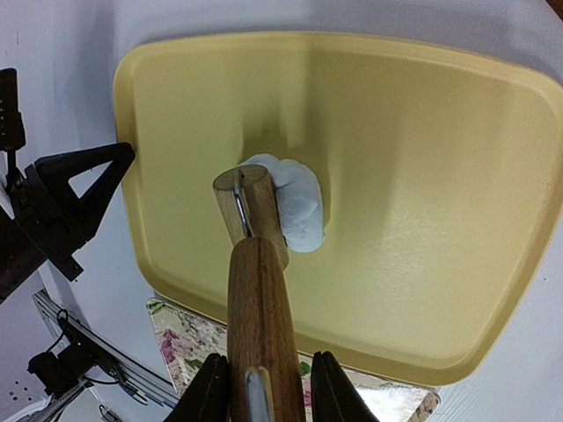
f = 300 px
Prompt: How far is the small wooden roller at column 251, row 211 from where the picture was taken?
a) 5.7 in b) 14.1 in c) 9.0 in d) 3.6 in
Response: a

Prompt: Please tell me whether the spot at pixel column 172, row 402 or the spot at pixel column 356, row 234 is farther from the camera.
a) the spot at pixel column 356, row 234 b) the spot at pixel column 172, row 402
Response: b

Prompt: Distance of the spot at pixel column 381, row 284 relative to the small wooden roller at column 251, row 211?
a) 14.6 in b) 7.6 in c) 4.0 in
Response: c

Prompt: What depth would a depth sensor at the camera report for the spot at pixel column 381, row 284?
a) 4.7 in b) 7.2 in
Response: b

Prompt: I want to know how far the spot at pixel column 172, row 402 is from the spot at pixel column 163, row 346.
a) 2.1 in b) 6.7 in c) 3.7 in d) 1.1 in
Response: b

